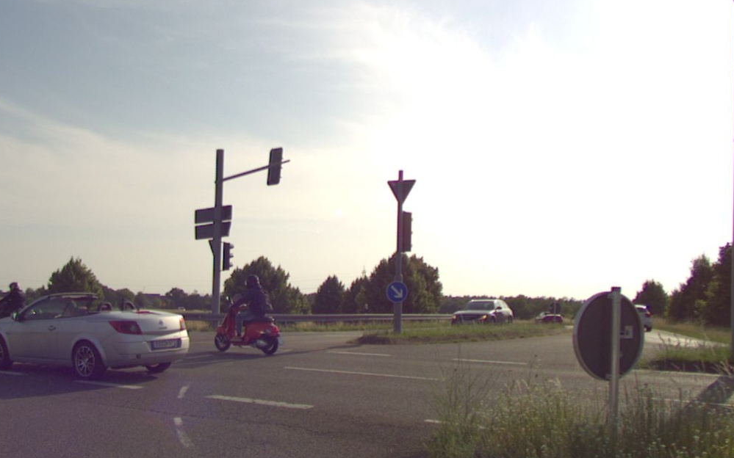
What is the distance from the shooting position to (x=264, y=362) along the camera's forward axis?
14.6m

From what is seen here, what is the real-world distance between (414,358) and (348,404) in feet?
21.9

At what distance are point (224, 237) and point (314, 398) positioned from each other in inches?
832

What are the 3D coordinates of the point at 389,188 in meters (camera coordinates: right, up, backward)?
(0.55, 1.10, -21.67)

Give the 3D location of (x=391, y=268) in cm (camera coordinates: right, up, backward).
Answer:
(203, -358, -6991)

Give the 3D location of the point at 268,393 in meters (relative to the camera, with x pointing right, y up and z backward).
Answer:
(-1.35, -2.20, -9.90)

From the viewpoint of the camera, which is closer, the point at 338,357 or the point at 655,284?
the point at 338,357

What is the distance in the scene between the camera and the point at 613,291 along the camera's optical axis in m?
5.44

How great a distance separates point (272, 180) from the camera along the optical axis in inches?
1106

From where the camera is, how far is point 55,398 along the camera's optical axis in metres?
9.17

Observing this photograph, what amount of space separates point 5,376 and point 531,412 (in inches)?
348

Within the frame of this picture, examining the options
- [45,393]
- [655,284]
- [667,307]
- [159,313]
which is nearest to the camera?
[45,393]

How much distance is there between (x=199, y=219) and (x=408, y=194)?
12.7 meters

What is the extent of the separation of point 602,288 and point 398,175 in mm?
16237

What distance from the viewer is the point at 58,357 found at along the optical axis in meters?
11.3

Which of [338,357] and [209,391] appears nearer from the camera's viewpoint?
[209,391]

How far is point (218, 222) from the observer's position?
97.5 ft

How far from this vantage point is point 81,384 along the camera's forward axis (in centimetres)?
1067

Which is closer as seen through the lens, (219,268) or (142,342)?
(142,342)

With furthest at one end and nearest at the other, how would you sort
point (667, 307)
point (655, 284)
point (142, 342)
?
point (655, 284)
point (667, 307)
point (142, 342)

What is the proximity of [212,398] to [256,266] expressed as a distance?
154ft

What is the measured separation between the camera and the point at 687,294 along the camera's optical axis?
2748 inches

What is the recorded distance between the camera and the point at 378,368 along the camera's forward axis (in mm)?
13645
